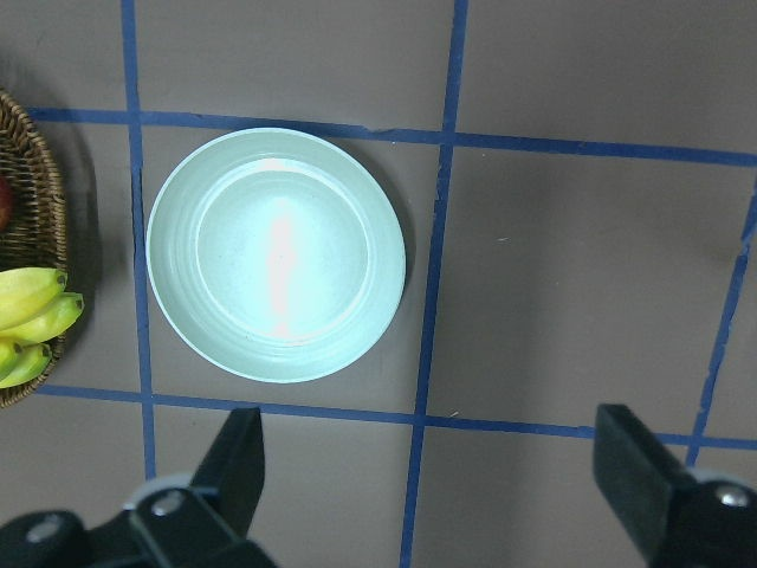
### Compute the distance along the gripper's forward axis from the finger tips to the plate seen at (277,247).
27.6 cm

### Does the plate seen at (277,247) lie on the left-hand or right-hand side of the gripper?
Left

